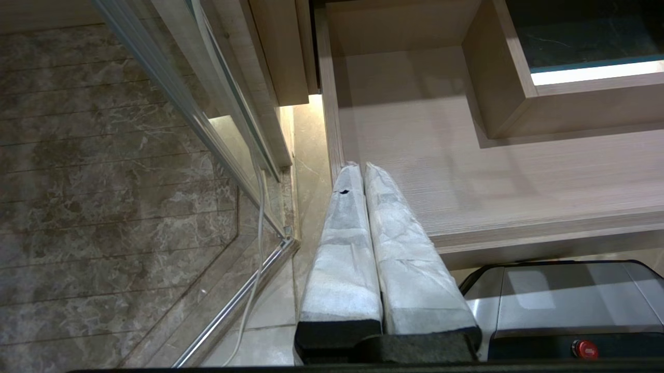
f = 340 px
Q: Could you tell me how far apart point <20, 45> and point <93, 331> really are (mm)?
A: roughly 826 millimeters
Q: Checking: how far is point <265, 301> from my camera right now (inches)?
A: 27.1 inches or so.
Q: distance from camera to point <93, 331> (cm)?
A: Maybe 65.6 centimeters.
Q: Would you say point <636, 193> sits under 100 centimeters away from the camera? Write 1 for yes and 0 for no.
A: 1
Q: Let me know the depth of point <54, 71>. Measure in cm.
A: 88.9 centimeters, roughly.
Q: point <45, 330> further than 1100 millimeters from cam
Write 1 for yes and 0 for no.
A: 0
